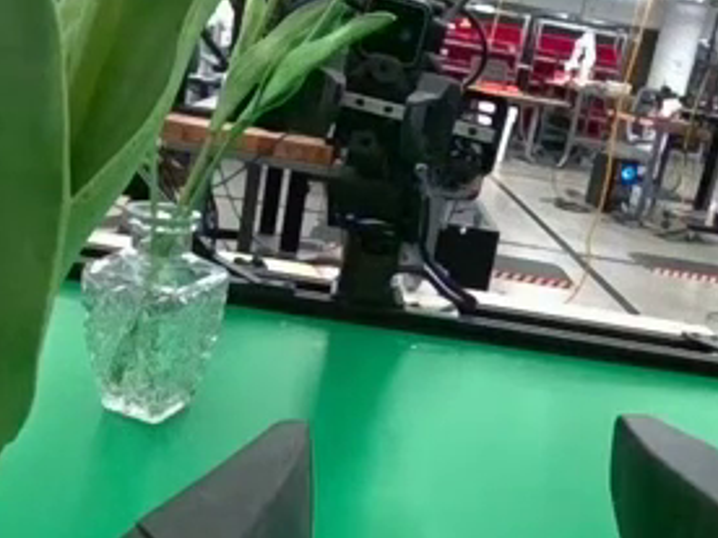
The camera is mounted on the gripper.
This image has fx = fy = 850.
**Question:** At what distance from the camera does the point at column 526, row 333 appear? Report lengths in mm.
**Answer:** 816

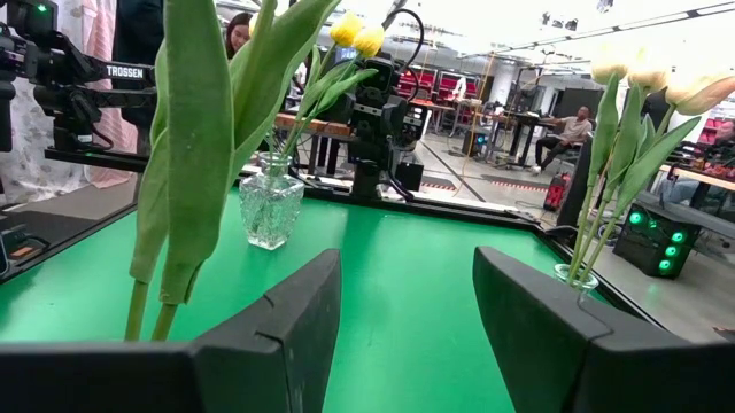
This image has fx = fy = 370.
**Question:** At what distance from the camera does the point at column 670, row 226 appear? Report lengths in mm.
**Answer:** 3144

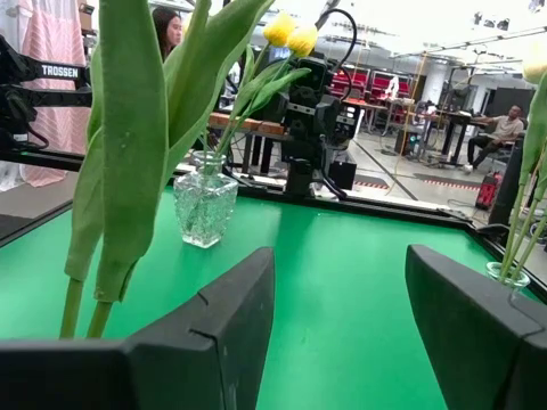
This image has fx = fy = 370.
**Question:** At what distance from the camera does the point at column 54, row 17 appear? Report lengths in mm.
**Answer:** 3068

